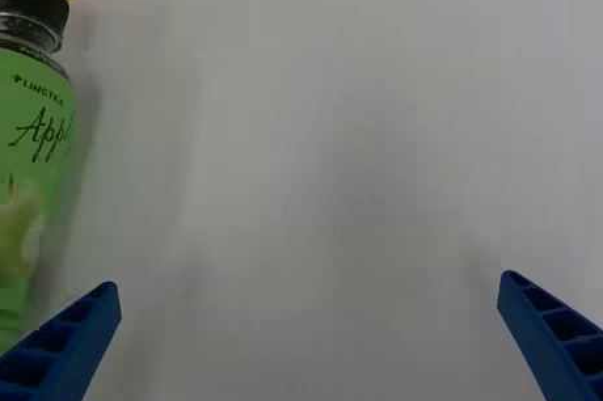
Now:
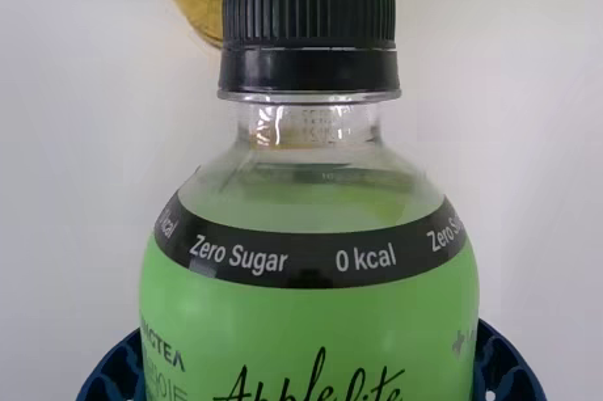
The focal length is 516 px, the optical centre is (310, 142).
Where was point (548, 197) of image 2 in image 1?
[312, 67]
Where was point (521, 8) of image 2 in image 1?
out of view
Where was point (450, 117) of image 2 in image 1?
[224, 21]
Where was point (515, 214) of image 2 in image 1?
[283, 85]
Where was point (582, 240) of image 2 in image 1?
[346, 97]
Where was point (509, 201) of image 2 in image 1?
[277, 75]
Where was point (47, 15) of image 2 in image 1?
out of view
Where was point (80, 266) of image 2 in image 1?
out of view
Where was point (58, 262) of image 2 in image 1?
out of view
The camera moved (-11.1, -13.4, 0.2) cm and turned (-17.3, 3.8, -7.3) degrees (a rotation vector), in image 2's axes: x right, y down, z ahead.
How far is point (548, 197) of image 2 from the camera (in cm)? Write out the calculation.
In image 1: (312, 67)
Lens distortion: small
Corrected for the turn = (312, 67) rotated by (17.3, -3.8, 7.3) degrees = (297, -106)
Shift in y = -106 - 197 = -303 px
Pixels from centre = -106 - 142 = -248 px
Depth = (focal length · move down - pixels from centre · move ahead) / shift = (516 · (-13.4) - (-248) · 0.2) / (-303) = (-6914.4 - (-49.6)) / (-303) = -6864.8 / (-303) = 22.7 cm
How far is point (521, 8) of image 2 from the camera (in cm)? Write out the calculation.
In image 1: out of view, so can't triangulate
Estimated depth ≈ 23.8 cm
